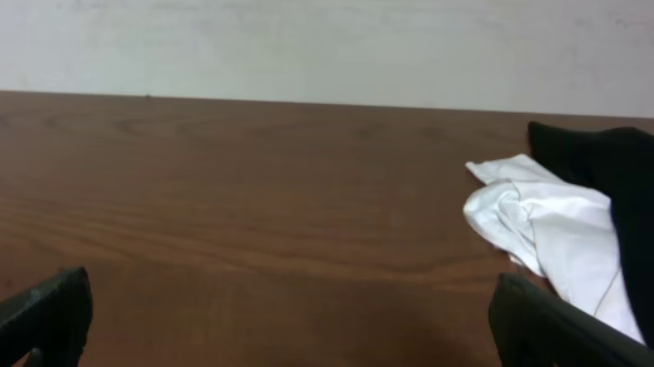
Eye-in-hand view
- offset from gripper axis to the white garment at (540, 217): 0.219 m right, then 0.127 m down
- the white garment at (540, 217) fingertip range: 0.342 m
